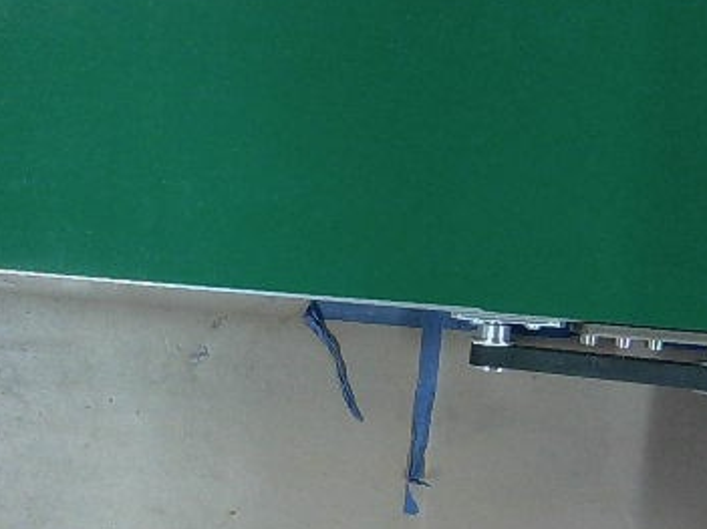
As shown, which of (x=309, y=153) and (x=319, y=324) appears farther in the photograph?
(x=319, y=324)

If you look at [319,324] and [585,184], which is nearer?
[585,184]

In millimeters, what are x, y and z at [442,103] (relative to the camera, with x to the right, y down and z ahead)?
(37, -68, 404)

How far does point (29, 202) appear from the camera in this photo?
40.4cm

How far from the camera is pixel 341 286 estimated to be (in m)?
0.403

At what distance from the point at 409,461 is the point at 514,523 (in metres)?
0.062

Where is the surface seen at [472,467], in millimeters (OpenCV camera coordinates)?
(60, 103, 472)

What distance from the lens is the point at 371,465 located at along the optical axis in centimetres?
47.3

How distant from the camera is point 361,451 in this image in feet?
1.550

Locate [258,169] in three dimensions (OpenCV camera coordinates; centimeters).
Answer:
(-4.1, -4.0, 40.4)

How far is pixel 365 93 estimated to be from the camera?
15.90 inches

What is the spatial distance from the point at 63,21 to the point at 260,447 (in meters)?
0.223

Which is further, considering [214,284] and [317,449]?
[317,449]

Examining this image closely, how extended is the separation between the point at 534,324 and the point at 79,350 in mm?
229

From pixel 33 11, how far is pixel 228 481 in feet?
0.794

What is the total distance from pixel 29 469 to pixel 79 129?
185 millimetres

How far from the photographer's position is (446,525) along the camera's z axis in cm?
47.2

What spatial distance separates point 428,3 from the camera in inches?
15.90

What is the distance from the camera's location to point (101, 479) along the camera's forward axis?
0.472m

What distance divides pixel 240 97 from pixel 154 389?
0.527 ft

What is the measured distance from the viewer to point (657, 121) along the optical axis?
40.4 centimetres
